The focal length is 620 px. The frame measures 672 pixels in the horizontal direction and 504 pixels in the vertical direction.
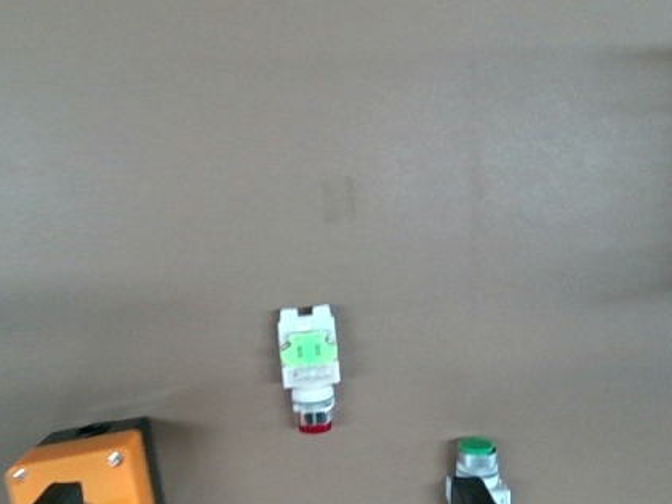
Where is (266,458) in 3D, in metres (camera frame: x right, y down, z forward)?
(-0.048, 0.143, 0.425)

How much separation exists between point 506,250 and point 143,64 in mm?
276

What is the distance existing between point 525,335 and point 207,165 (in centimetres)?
24.9

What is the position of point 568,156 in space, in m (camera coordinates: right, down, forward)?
(0.161, -0.066, 0.436)

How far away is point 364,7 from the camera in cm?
41.7

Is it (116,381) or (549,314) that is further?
(549,314)

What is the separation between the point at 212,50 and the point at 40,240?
17.0 centimetres

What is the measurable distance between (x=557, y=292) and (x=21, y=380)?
37.3 centimetres

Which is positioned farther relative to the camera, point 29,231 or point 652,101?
point 652,101

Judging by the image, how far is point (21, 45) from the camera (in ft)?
1.298

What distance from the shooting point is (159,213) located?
1.346 ft

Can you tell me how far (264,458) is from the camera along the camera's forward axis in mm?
425

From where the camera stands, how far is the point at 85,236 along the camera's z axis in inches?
15.99

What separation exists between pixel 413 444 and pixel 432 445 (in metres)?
0.014

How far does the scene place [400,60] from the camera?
0.421 metres

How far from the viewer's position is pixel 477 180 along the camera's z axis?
43.1 cm

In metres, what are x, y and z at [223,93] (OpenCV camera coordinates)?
(-0.075, -0.105, 0.411)

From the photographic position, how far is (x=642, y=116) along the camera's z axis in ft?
1.443

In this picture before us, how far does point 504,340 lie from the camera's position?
0.438m

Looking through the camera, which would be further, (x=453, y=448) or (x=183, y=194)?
(x=453, y=448)

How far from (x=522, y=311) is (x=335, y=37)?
22.7cm
